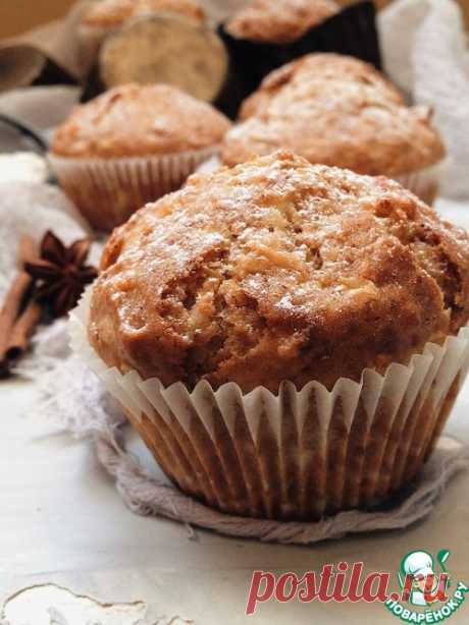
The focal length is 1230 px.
From the camera, how far is the surface at (259, 535)?
1. 31.8 inches
2. 7.5 inches
3. 19.6 inches
4. 12.1 inches
4
From the camera, how far is the star anise pod?
1. 16.3 inches
2. 8.1 inches
1
From the camera, how far is the muffin at (341, 123)?
1. 8.0 inches
2. 36.1 inches
3. 17.0 inches
4. 3.8 inches
3
From the camera, how far is the paper baking cup at (123, 181)?
1. 28.6 inches
2. 19.0 inches
3. 43.0 inches
4. 64.6 inches
2
From the camera, how far is the surface at (274, 329)?
1. 11.5 inches
2. 6.8 inches
1
